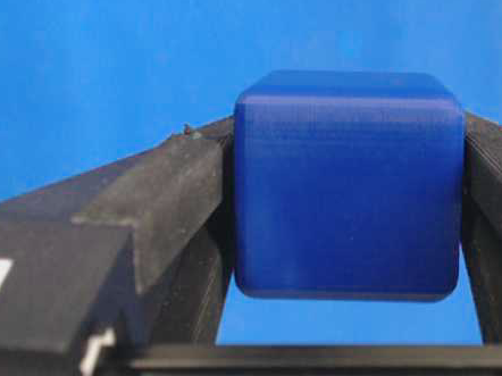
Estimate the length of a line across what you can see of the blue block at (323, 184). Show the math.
Physical span: about 4.1 cm
Edges: (234, 183), (461, 188)
Span in the image = sqrt((461 - 234)^2 + (188 - 183)^2) = 227 px
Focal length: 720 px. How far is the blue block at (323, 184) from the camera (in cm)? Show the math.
Distance from the camera = focal length * physical span / span in the image = 720 * 4.1 / 227 = 13.0 cm
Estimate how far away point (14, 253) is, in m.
0.091
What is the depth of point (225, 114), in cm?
34.1
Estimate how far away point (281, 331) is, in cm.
34.6
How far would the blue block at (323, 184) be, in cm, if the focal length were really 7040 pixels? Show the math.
Distance from the camera = focal length * physical span / span in the image = 7040 * 4.1 / 227 = 127.2 cm
